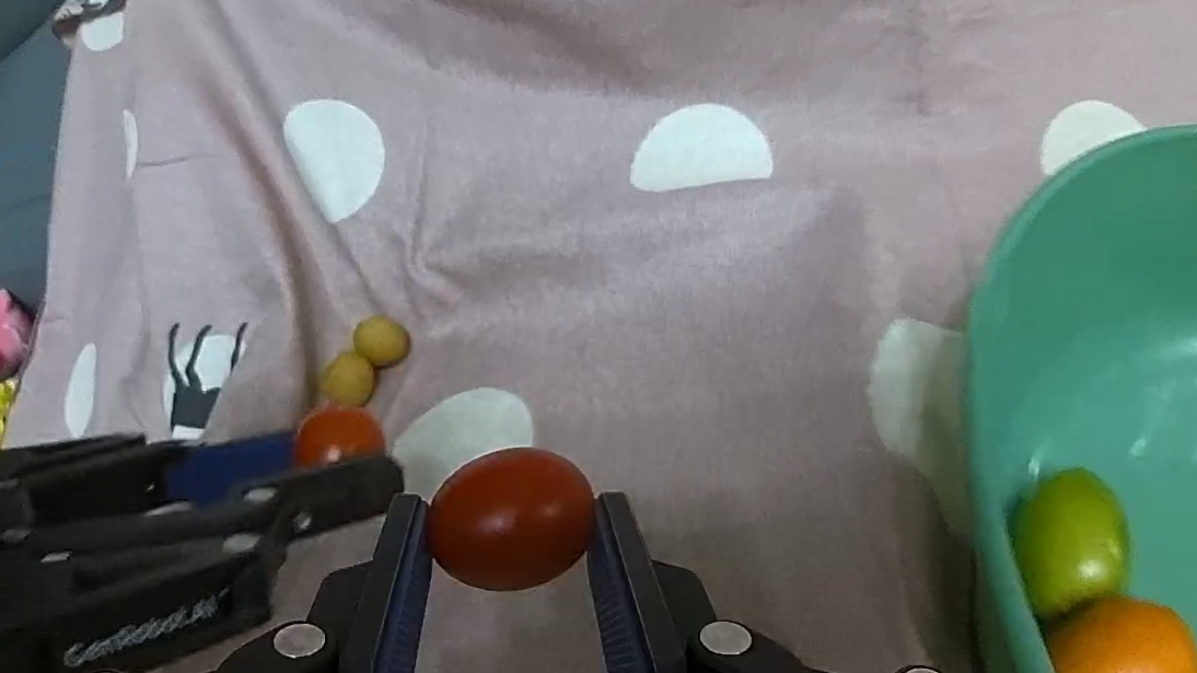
Find the true width of the red tomato at pixel column 510, row 519. Answer in m. Number only.
0.029
How far back from the lens is the red tomato at pixel column 510, row 519? Answer in m. Number only.
0.112
